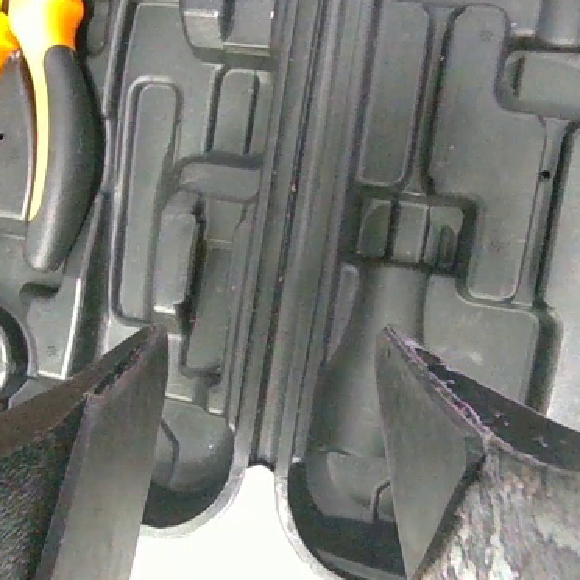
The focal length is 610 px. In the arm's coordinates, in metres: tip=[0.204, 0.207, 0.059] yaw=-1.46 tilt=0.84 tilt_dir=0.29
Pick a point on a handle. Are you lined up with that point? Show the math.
Handle: at (45, 11)
Going straight down, the gripper lands at: (290, 323)
Gap right in the image ≈ -0.075 m
Gap up in the image ≈ 0.095 m
Image right, in the arm's axes = (cos(yaw), sin(yaw)) = (cos(-1.46), sin(-1.46)) = (0.111, -0.994)
Image up, in the arm's axes = (-sin(yaw), cos(yaw)) = (0.994, 0.111)
Move = gap right · image right + gap up · image up = -0.075 · (0.111, -0.994) + 0.095 · (0.994, 0.111) = (0.086, 0.085) m
Goal = tip + move = (0.204, 0.207) + (0.086, 0.085) = (0.290, 0.292) m
Distance to move = √(0.086² + 0.085²) = 0.121 m
Lined up (within 0.02 m)? 0.121 ≥ 0.02, so no
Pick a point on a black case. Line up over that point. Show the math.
Black case: at (456, 113)
Going straight down, the gripper lands at: (290, 323)
Gap right in the image ≈ 0.046 m
Gap up in the image ≈ 0.059 m
Image right, in the arm's axes = (cos(yaw), sin(yaw)) = (cos(-1.46), sin(-1.46)) = (0.111, -0.994)
Image up, in the arm's axes = (-sin(yaw), cos(yaw)) = (0.994, 0.111)
Move = gap right · image right + gap up · image up = 0.046 · (0.111, -0.994) + 0.059 · (0.994, 0.111) = (0.064, -0.039) m
Goal = tip + move = (0.204, 0.207) + (0.064, -0.039) = (0.268, 0.168) m
Distance to move = √(0.064² + (-0.039)²) = 0.075 m
Lined up before the move (within 0.02 m)? 0.075 ≥ 0.02, so no
